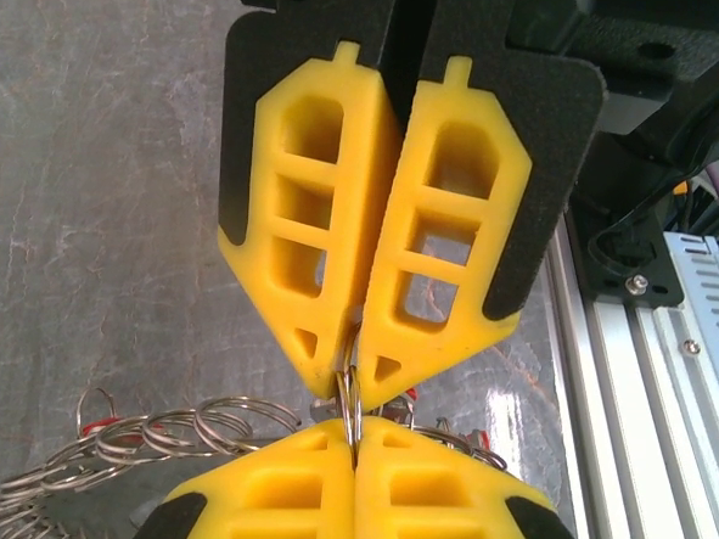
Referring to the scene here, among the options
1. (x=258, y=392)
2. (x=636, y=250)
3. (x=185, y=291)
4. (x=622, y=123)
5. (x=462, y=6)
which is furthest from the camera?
(x=636, y=250)

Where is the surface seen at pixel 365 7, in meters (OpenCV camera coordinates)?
(0.001, -0.039, 0.070)

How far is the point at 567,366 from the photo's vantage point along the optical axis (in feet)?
0.998

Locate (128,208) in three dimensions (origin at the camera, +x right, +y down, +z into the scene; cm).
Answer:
(-16.6, -4.4, 33.9)

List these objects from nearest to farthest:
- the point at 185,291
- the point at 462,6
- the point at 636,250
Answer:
the point at 462,6
the point at 185,291
the point at 636,250

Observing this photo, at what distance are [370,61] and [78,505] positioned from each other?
0.257 meters

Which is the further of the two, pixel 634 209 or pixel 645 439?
pixel 634 209

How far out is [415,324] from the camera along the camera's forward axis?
85 mm

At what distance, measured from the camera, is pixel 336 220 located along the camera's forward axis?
0.080m

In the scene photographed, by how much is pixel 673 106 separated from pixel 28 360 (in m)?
0.397

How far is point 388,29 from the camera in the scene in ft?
0.230

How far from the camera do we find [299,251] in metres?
0.092

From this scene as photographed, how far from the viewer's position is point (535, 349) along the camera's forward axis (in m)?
0.308

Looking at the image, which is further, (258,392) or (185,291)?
(185,291)

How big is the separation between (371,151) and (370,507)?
0.169 feet

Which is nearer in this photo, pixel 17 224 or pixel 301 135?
pixel 301 135

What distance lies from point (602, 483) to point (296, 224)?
26.7 centimetres

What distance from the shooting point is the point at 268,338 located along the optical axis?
0.964ft

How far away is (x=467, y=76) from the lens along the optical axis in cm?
6.8

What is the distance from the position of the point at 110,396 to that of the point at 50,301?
79mm

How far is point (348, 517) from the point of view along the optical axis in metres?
0.060

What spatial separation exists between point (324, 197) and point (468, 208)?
0.088 ft

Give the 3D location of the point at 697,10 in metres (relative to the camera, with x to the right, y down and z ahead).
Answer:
(0.056, -0.043, 0.080)
